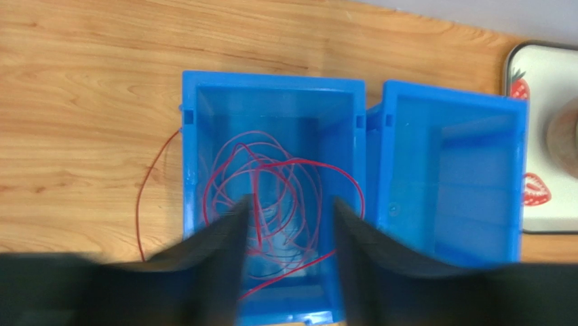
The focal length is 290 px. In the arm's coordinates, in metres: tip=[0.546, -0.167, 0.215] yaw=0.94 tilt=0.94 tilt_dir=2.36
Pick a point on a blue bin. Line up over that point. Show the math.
Blue bin: pixel (444, 202)
Spot straight below the gripper: (259, 188)
Error right in the image ~ 0.234 m
Error up in the image ~ -0.016 m
Image right, in the arm's axes = (cos(yaw), sin(yaw)) = (cos(0.94), sin(0.94)) = (0.590, 0.808)
Image up, in the arm's axes = (-sin(yaw), cos(yaw)) = (-0.808, 0.590)
Move = error right * image right + error up * image up = 0.234 * (0.590, 0.808) + (-0.016) * (-0.808, 0.590) = (0.151, 0.180) m
Goal = tip + move = (0.546, -0.167) + (0.151, 0.180) = (0.697, 0.013) m
Distance to move = sqrt(0.151**2 + 0.180**2) = 0.235 m
Lined up already (within 0.02 m)? 0.235 >= 0.02, so no
